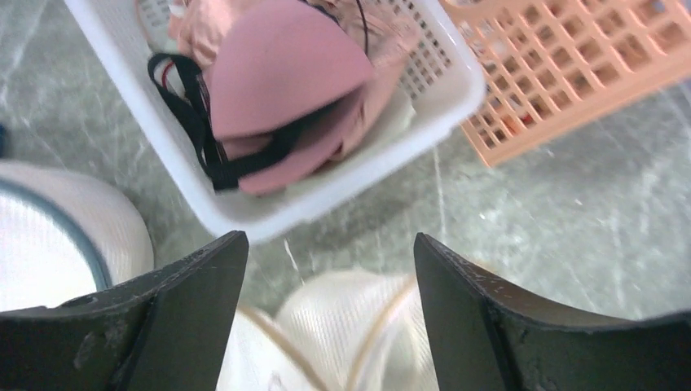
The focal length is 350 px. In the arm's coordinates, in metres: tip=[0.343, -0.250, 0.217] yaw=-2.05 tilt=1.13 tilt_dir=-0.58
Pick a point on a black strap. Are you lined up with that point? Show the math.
Black strap: at (224, 170)
Spot straight below the gripper: (294, 263)
Offset right in the picture ≈ -0.062 m
Offset up in the picture ≈ 0.063 m
Picture right, in the arm's axes = (cos(yaw), sin(yaw)) = (cos(-2.05), sin(-2.05)) = (-0.461, -0.887)
Picture up, in the arm's axes = (-sin(yaw), cos(yaw)) = (0.887, -0.461)
Move = offset right · picture right + offset up · picture up = -0.062 · (-0.461, -0.887) + 0.063 · (0.887, -0.461) = (0.084, 0.026) m
Target = tip + move = (0.343, -0.250) + (0.084, 0.026) = (0.427, -0.224) m
Distance to move = √(0.084² + 0.026²) = 0.088 m
Lined up (within 0.02 m)? 0.088 ≥ 0.02, so no
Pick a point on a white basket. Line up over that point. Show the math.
White basket: at (442, 79)
Spot straight below the gripper: (294, 263)
Offset right in the picture ≈ 0.125 m
Offset up in the picture ≈ 0.167 m
Picture right, in the arm's axes = (cos(yaw), sin(yaw)) = (cos(-2.05), sin(-2.05)) = (-0.461, -0.887)
Picture up, in the arm's axes = (-sin(yaw), cos(yaw)) = (0.887, -0.461)
Move = offset right · picture right + offset up · picture up = 0.125 · (-0.461, -0.887) + 0.167 · (0.887, -0.461) = (0.091, -0.188) m
Target = tip + move = (0.343, -0.250) + (0.091, -0.188) = (0.434, -0.438) m
Distance to move = √(0.091² + (-0.188)²) = 0.209 m
Already lined up (within 0.02 m)? 0.209 ≥ 0.02, so no
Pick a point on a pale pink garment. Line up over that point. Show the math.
Pale pink garment: at (202, 18)
Spot straight below the gripper: (294, 263)
Offset right in the picture ≈ -0.092 m
Offset up in the picture ≈ 0.196 m
Picture right, in the arm's axes = (cos(yaw), sin(yaw)) = (cos(-2.05), sin(-2.05)) = (-0.461, -0.887)
Picture up, in the arm's axes = (-sin(yaw), cos(yaw)) = (0.887, -0.461)
Move = offset right · picture right + offset up · picture up = -0.092 · (-0.461, -0.887) + 0.196 · (0.887, -0.461) = (0.216, -0.009) m
Target = tip + move = (0.343, -0.250) + (0.216, -0.009) = (0.559, -0.259) m
Distance to move = √(0.216² + (-0.009)²) = 0.216 m
Already lined up (within 0.02 m)? 0.216 ≥ 0.02, so no
